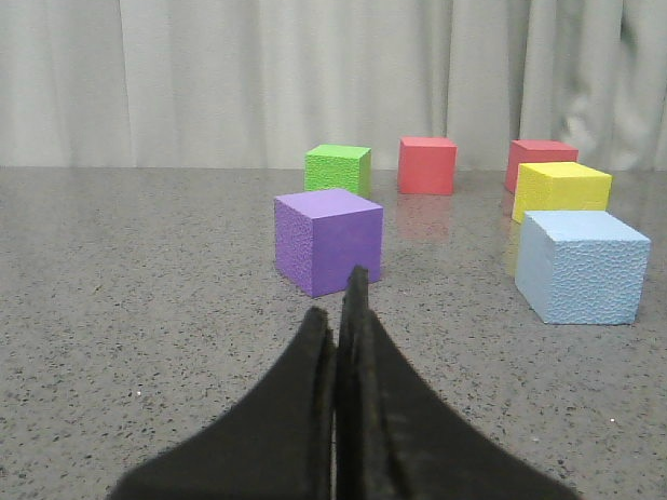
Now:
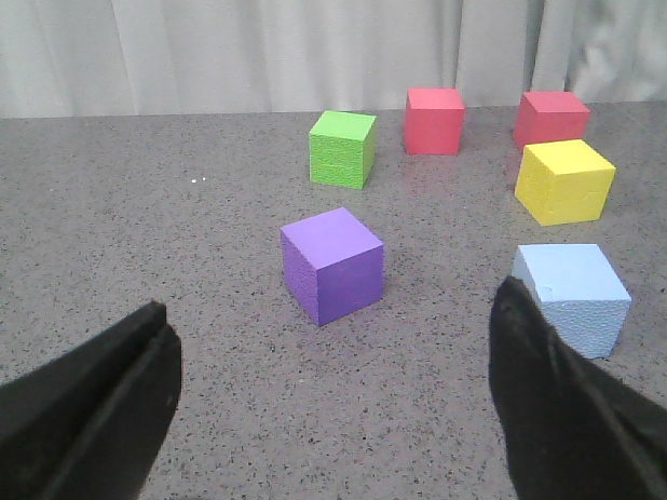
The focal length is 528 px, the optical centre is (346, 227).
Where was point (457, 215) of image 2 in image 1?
[455, 229]
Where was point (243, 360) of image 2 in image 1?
[226, 319]
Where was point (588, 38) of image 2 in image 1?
[567, 108]
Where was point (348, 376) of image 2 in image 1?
hidden
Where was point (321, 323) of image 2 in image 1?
[314, 294]
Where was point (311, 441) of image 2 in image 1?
hidden
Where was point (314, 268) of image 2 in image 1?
[310, 218]
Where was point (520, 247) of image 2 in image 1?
[526, 212]
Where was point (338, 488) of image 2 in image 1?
hidden
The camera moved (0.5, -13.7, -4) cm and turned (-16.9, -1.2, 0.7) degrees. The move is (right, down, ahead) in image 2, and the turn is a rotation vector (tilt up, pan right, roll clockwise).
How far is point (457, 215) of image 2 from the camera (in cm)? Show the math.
Match in image 1: (455, 229)
Lens distortion: small
With the camera's turn undone = (455, 229) rotated by (16.9, 1.2, -0.7) degrees = (471, 67)
Parallax in y = 67 - 215 = -148 px
Pixels from centre = 67 - 227 = -160 px
Depth = (focal length * move down - pixels from centre * move ahead) / parallax = (528 * (-13.7) - (-160) * (-4)) / (-148) = (-7233.6 - 640) / (-148) = -7873.6 / (-148) = 53.2 cm
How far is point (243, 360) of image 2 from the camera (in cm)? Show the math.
Match in image 1: (226, 319)
Lens distortion: small
With the camera's turn undone = (226, 319) rotated by (16.9, 1.2, -0.7) degrees = (239, 163)
Parallax in y = 163 - 360 = -197 px
Pixels from centre = 163 - 227 = -64 px
Depth = (focal length * move down - pixels from centre * move ahead) / parallax = (528 * (-13.7) - (-64) * (-4)) / (-197) = (-7233.6 - 256) / (-197) = -7489.6 / (-197) = 38.0 cm
